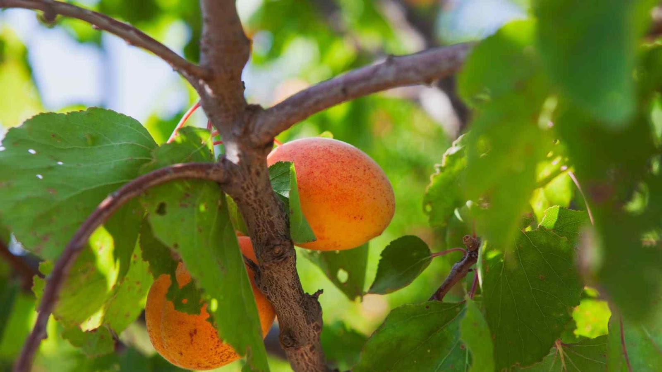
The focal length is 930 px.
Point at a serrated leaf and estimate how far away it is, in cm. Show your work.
Position in the image: (504, 127)
Edge pixels: (498, 244), (512, 22)
Apparent size = √((512 − 498)² + (244 − 22)²) = 222 px
Physical size ≈ 6.1 cm
Depth = focal length × physical size / apparent size = 930 × 6.1 / 222 = 25.6 cm
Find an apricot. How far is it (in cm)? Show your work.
Position in the image: (195, 329)
Edge pixels: (152, 342), (263, 294)
Apparent size = √((263 − 152)² + (342 − 294)²) = 121 px
Physical size ≈ 4.7 cm
Depth = focal length × physical size / apparent size = 930 × 4.7 / 121 = 36.1 cm
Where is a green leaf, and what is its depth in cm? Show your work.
Position in the image: (207, 244)
Edge pixels: (167, 145), (258, 369)
Apparent size = √((258 − 167)² + (369 − 145)²) = 242 px
Physical size ≈ 8.1 cm
Depth = focal length × physical size / apparent size = 930 × 8.1 / 242 = 31.1 cm
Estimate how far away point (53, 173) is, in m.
0.313
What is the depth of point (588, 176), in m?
0.253
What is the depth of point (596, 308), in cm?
42.7
